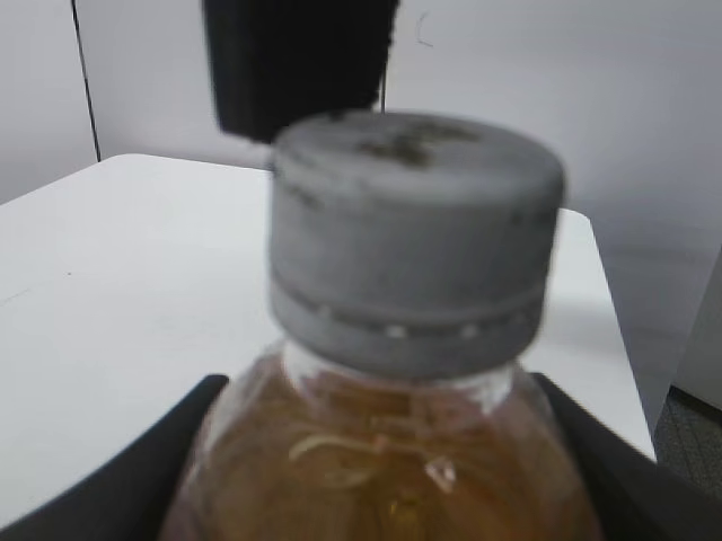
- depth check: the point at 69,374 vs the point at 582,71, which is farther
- the point at 582,71
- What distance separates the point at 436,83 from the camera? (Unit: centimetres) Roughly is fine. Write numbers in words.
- sixty-two centimetres
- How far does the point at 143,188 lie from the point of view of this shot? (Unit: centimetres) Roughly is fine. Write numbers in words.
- sixty-one centimetres
